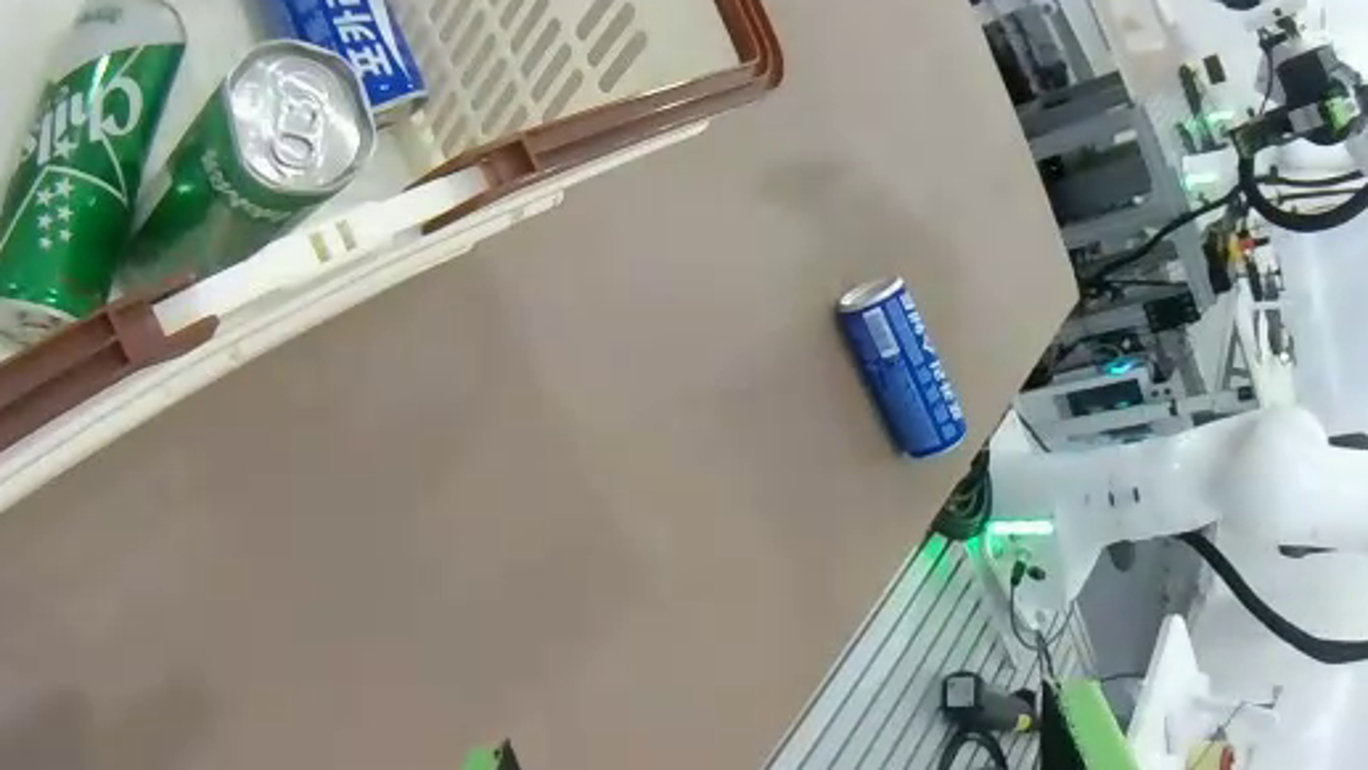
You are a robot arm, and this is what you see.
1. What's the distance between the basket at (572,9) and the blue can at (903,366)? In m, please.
0.409 m
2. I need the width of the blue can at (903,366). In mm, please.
57 mm
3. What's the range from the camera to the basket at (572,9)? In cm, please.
34.4 cm
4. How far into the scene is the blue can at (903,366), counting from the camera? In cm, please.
69.4 cm
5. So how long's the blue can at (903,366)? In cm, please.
13.6 cm
